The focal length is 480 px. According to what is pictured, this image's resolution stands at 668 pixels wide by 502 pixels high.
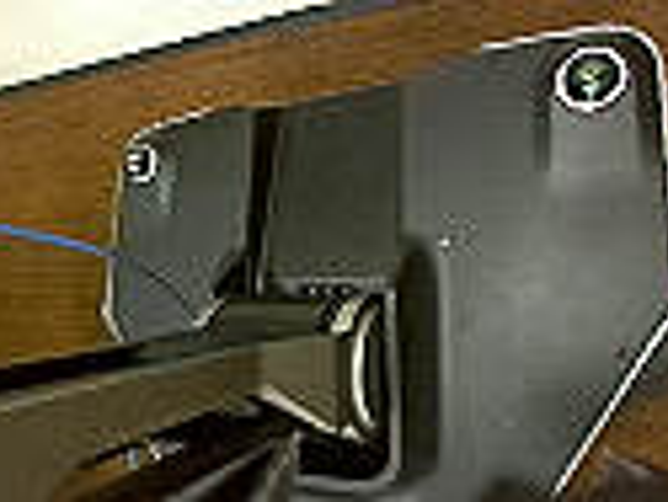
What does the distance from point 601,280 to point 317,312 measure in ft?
0.78

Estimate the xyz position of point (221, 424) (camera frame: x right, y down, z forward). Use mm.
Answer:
(-78, 123, 349)

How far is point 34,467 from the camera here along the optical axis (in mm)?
200

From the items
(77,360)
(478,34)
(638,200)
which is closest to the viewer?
(77,360)

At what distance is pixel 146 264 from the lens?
64.5 centimetres

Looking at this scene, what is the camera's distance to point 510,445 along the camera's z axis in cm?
39.5

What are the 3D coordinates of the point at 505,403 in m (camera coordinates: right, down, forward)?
(0.147, 0.131, 0.402)

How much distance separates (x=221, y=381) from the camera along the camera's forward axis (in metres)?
0.29

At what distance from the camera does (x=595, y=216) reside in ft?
1.29

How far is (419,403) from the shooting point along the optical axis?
43.1cm

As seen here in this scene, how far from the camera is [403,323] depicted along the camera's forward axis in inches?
16.81

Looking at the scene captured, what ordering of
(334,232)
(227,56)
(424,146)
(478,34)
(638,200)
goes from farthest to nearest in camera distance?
(227,56) > (478,34) > (334,232) > (424,146) > (638,200)

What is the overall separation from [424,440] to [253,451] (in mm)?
328

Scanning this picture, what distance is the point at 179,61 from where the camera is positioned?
965 millimetres

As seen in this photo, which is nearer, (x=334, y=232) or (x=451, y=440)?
(x=451, y=440)

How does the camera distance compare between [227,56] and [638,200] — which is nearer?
[638,200]

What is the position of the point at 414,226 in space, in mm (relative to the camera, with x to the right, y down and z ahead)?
(78, -23, 463)

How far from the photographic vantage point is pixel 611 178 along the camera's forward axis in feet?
1.28

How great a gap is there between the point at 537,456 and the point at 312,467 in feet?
0.67

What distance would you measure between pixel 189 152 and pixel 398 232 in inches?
12.01

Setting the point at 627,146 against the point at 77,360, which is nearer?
the point at 77,360

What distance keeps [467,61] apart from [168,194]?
406 millimetres

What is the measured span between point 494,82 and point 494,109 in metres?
0.03
